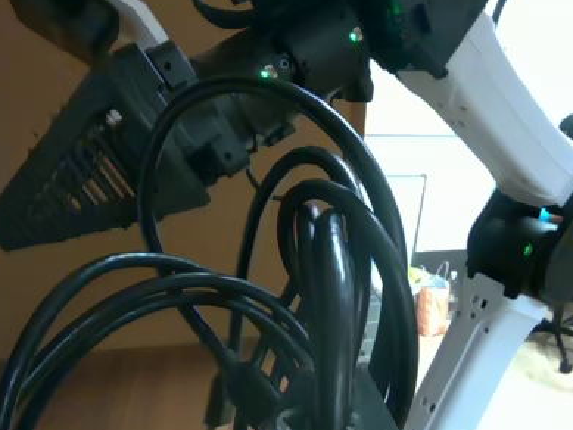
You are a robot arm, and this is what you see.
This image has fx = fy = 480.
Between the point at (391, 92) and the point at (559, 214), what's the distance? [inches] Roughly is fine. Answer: roughly 86in
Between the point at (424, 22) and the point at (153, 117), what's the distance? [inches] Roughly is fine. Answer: roughly 7in
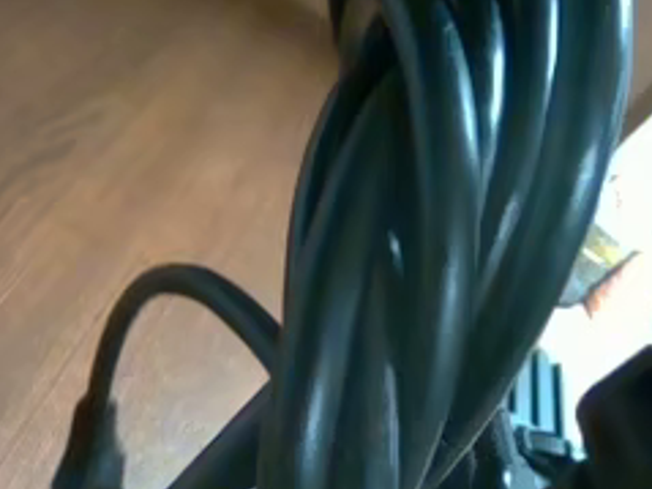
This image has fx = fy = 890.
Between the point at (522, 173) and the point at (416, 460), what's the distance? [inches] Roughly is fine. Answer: roughly 1in
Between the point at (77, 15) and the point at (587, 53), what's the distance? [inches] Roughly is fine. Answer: roughly 25in
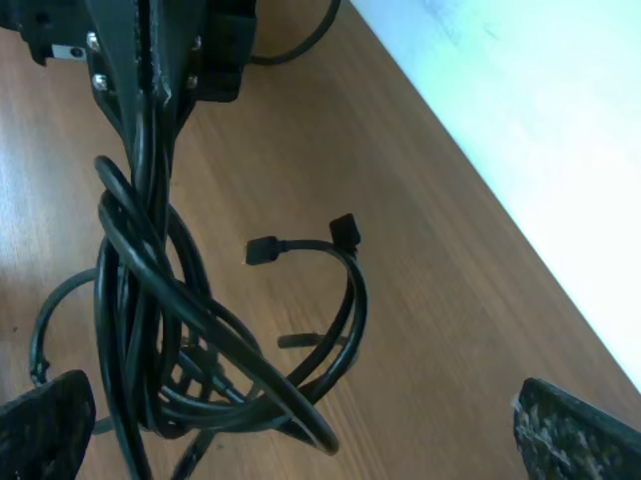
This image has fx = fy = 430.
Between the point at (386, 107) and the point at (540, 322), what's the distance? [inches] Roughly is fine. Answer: roughly 17in
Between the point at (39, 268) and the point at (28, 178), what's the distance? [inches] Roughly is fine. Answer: roughly 5in
